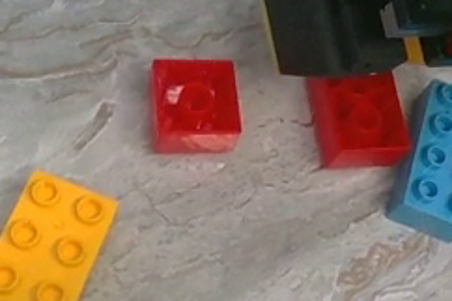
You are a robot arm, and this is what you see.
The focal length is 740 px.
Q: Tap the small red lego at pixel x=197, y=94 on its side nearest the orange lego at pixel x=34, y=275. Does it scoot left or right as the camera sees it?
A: right
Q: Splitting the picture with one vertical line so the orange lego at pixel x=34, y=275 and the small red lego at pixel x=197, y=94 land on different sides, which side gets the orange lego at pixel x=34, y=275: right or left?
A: left
